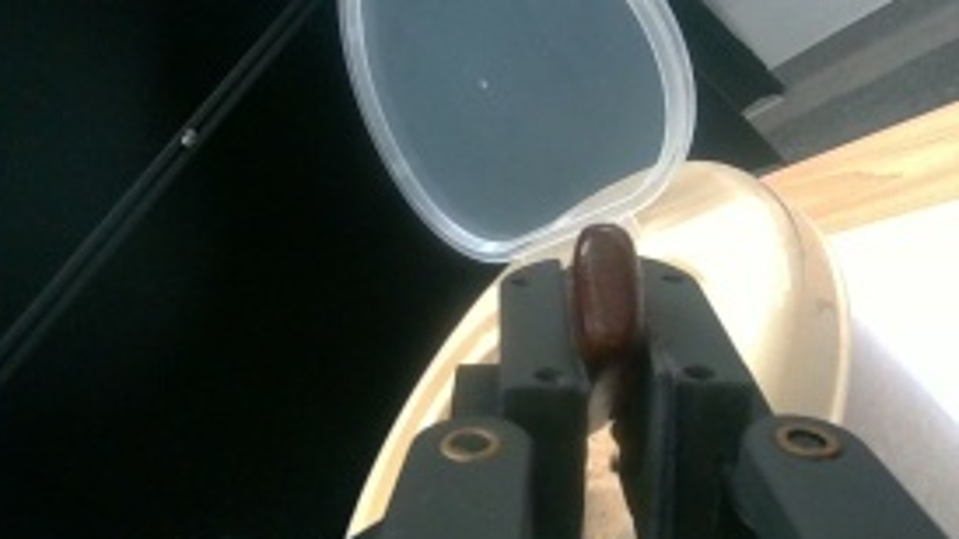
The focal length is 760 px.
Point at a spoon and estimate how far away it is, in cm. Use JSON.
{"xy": [607, 288], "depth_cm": 9.2}
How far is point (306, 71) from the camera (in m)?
1.380
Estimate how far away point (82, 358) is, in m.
1.113
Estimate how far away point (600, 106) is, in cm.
22.7
